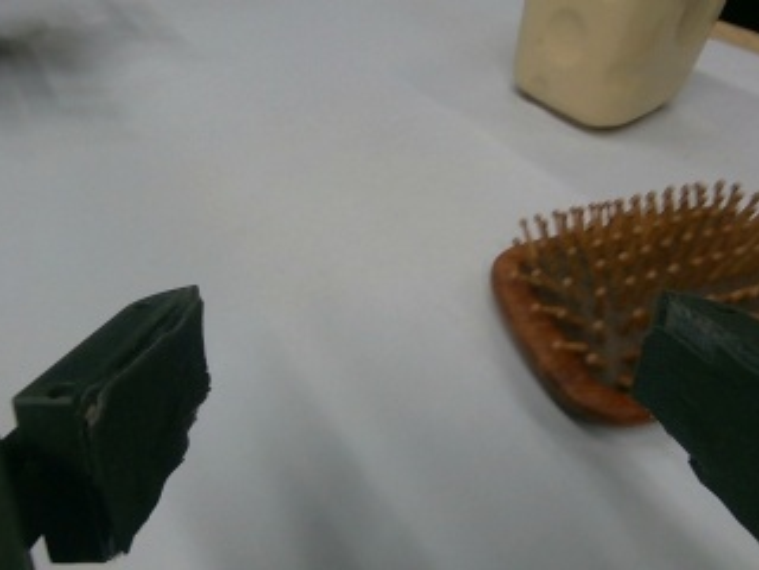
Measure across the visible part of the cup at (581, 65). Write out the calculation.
Real size ≈ 9.9 cm
Edge pixels: (515, 65), (693, 65)
Size in the image = 693 − 515 = 178 px
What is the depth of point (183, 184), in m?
0.266
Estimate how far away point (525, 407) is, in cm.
18.0
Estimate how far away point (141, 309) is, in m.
0.082
